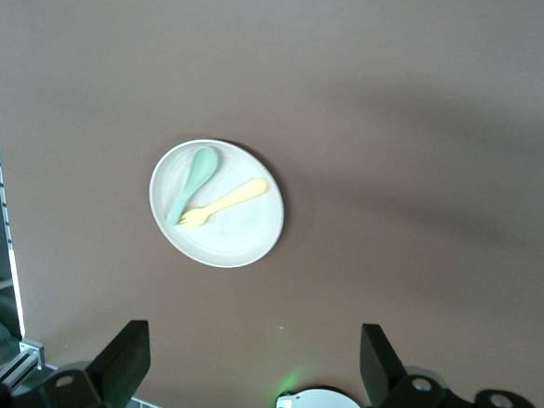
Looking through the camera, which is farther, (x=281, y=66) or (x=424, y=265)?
(x=424, y=265)

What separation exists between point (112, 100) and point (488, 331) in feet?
2.08

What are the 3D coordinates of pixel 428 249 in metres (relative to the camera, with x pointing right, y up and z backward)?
(0.215, -0.063, -0.486)

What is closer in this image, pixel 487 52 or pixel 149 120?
pixel 487 52

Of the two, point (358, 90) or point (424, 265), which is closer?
point (358, 90)

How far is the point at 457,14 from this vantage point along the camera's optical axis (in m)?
0.37

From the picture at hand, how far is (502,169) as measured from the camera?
1.384 feet

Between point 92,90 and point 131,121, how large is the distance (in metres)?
0.07

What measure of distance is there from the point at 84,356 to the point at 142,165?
19.45 inches

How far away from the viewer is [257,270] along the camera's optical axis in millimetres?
570

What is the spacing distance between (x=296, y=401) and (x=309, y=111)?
511mm

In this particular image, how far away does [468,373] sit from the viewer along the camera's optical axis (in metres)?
0.55

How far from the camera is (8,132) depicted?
571 millimetres

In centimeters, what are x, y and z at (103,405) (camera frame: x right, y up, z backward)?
(-4.3, -5.1, -9.0)

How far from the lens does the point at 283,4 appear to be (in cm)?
40.6

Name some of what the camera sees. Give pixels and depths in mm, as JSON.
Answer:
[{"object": "spoon", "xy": [191, 181], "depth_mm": 514}, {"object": "plate", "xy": [229, 236], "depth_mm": 553}]

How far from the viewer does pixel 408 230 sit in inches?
18.96

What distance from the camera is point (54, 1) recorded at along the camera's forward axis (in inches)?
18.40
